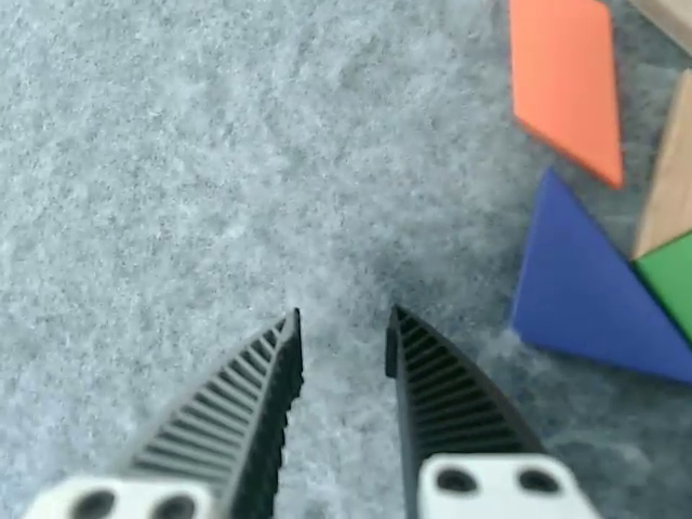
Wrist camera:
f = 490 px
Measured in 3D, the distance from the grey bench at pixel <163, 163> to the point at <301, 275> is 3 inches.
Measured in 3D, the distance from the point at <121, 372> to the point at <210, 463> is 5 inches.
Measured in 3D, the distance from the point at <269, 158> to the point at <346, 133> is 1 inch.
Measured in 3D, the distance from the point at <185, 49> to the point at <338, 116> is 3 inches.
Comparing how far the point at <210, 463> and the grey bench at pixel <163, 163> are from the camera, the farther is the grey bench at pixel <163, 163>.
